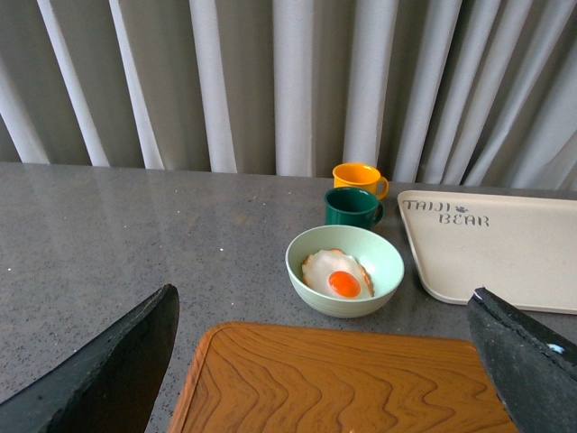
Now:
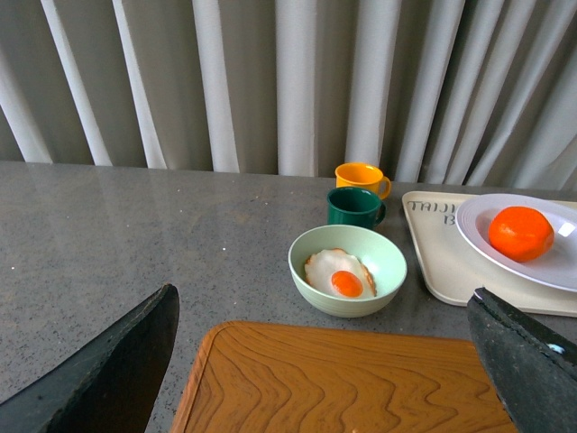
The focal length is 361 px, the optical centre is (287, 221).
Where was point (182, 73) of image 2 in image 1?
[179, 73]
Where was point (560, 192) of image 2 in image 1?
[557, 191]
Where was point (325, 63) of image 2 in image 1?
[322, 63]
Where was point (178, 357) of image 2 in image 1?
[176, 358]
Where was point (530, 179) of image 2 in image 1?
[528, 179]
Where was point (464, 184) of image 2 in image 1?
[462, 184]
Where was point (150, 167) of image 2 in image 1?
[147, 167]
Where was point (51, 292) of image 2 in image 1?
[48, 294]
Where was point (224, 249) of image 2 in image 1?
[221, 249]
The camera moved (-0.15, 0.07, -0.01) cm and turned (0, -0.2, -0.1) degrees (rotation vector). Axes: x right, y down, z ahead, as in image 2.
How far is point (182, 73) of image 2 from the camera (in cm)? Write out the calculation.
Match in image 1: (179, 73)
Lens distortion: small
With the camera's turn undone = (179, 73) rotated by (0, 0.2, 0.1) degrees = (181, 73)
Disparity in x = 181 − 182 = -1 px, too small to triangulate
Depth by eye ≈ 63.1 cm
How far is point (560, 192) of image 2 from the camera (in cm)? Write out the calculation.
Match in image 1: (557, 191)
Lens distortion: small
With the camera's turn undone = (557, 191) rotated by (0, 0.2, 0.1) degrees = (559, 191)
Disparity in x = 559 − 560 = -1 px, too small to triangulate
Depth by eye ≈ 66.4 cm
